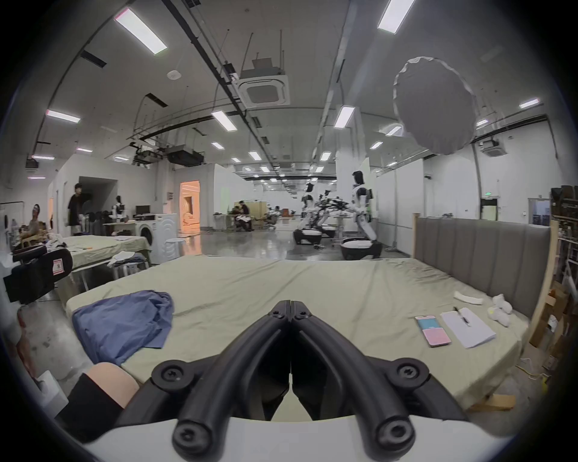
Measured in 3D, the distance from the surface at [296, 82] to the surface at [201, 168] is 5.6 m.
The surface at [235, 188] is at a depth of 8.3 m.
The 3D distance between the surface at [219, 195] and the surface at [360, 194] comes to 6.8 m.
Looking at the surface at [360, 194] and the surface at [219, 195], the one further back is the surface at [219, 195].
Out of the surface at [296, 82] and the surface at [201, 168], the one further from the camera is the surface at [201, 168].
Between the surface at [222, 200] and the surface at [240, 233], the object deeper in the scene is the surface at [222, 200].
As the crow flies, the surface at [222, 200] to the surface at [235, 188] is 1.0 m.
